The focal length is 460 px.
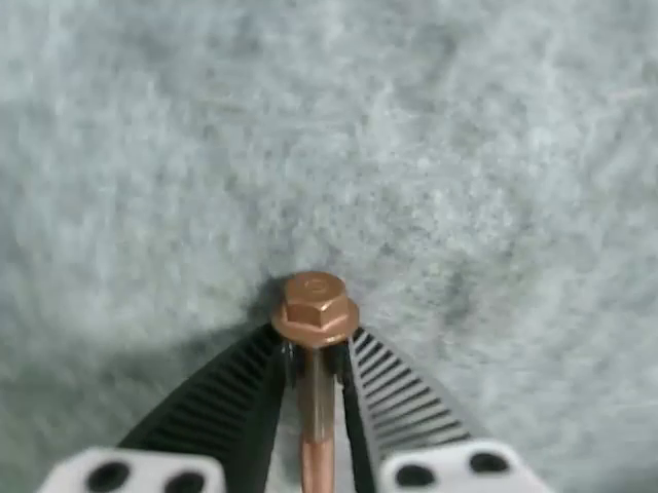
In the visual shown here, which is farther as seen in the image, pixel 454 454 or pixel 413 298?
pixel 413 298

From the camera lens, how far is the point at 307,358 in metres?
0.11

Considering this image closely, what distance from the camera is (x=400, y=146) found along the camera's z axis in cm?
10.2

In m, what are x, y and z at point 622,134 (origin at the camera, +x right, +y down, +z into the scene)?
(0.066, -0.025, 0.104)

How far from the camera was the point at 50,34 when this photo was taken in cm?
8.9

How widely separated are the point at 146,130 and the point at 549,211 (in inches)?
3.68

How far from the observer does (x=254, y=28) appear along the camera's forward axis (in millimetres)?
90

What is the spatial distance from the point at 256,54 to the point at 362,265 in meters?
0.05

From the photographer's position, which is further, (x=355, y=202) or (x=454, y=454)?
(x=355, y=202)

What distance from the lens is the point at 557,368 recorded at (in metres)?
0.13

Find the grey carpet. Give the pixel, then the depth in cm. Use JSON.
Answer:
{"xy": [431, 154], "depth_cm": 10.3}

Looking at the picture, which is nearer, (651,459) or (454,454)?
(454,454)

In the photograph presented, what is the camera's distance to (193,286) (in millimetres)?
114

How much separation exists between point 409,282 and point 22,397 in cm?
10.9

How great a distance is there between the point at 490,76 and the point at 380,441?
7.5 cm

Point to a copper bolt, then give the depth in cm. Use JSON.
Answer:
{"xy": [315, 308], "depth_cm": 10.4}

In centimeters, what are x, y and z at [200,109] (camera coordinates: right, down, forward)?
(-2.6, -2.8, 9.6)

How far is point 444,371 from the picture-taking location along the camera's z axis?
5.17 inches

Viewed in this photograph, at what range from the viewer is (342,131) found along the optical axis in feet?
0.33
